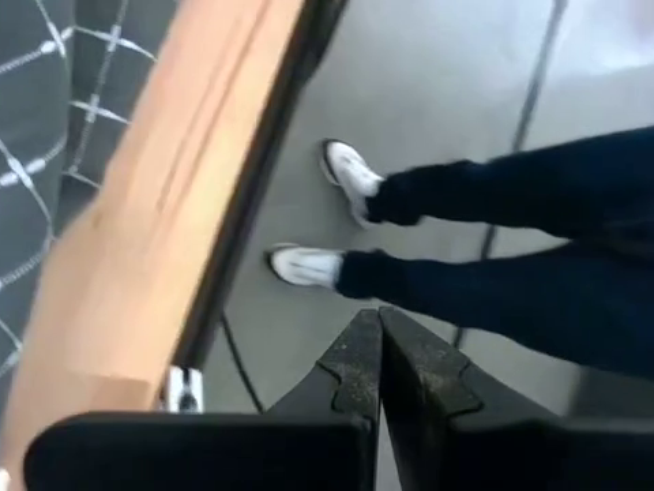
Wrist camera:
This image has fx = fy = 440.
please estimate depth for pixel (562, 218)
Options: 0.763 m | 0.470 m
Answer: 0.763 m
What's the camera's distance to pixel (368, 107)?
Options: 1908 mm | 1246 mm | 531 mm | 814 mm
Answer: 1246 mm
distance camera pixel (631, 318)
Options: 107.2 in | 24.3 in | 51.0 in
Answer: 24.3 in
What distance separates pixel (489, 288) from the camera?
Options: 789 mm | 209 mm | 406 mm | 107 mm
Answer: 789 mm
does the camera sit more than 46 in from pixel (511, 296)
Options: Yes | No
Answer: No
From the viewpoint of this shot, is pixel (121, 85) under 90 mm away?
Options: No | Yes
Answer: No
